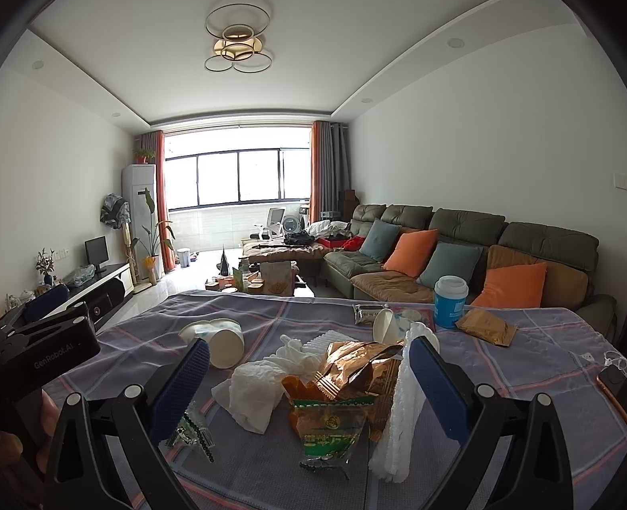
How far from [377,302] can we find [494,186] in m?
1.629

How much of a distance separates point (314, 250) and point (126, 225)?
2.444 meters

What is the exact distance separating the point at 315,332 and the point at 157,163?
3937mm

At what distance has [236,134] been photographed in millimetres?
3921

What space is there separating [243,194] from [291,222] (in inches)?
55.00

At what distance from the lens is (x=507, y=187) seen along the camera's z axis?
4.146 feet

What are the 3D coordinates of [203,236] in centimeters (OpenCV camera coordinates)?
(-222.3, -40.3, 463.7)

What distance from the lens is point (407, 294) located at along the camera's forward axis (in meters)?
1.356

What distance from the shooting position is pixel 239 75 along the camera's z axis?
2.025m

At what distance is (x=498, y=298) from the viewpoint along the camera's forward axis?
95.3cm

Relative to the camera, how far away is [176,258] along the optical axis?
12.279 ft

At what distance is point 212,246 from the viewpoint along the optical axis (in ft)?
15.425

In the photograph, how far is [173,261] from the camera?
3.449 m

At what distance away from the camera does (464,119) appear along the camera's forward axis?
5.030 feet

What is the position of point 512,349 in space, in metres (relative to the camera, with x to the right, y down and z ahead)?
(0.302, 0.135, 0.259)

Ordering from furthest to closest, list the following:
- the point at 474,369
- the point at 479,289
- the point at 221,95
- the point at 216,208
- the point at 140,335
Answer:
the point at 216,208
the point at 221,95
the point at 479,289
the point at 140,335
the point at 474,369

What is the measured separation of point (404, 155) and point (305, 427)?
283.8cm

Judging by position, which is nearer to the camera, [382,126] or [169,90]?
[169,90]

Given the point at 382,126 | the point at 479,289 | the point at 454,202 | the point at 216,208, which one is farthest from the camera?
the point at 216,208

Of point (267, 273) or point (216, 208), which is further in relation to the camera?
point (216, 208)

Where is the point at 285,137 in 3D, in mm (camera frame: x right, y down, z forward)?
(-537, -2298, 4373)

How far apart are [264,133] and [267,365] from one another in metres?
4.588

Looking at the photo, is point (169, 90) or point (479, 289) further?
point (169, 90)
